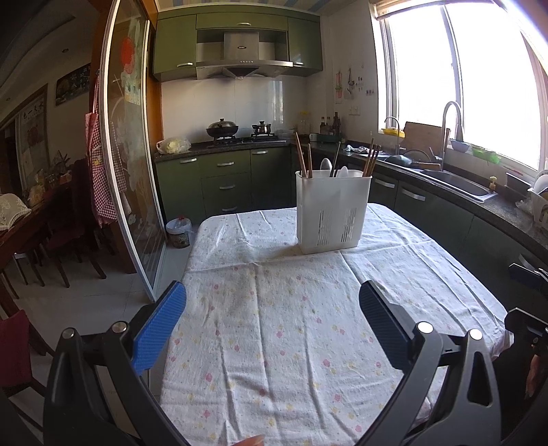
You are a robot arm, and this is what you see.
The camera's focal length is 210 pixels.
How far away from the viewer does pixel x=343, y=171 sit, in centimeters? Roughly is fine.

about 41 cm

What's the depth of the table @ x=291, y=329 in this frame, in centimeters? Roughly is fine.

about 26 cm

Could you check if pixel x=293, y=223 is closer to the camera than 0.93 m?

yes

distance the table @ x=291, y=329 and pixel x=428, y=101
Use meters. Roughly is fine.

about 1.69 m

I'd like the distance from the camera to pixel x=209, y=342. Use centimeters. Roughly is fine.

about 24 cm

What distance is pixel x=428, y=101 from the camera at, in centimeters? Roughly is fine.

about 102 cm

